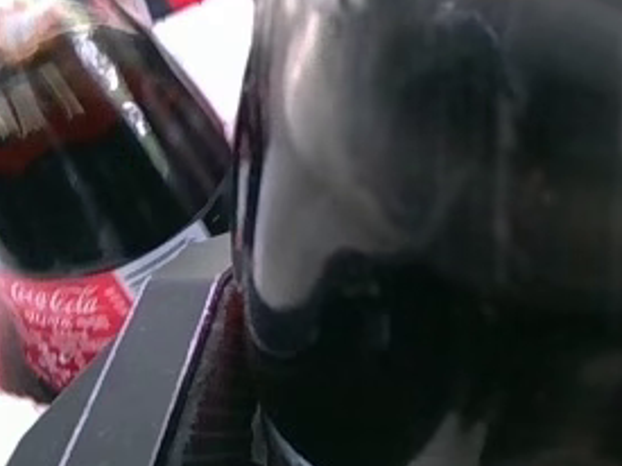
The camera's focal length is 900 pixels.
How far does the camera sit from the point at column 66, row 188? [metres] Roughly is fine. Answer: Roughly 0.15 metres.
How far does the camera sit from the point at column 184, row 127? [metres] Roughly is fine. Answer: Roughly 0.16 metres.
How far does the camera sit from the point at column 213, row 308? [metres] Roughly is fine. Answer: Roughly 0.08 metres.
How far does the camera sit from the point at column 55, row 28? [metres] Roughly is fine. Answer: Roughly 0.14 metres.
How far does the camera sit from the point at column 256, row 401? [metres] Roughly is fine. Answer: Roughly 0.08 metres.
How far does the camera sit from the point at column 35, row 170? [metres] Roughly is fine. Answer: Roughly 0.15 metres.
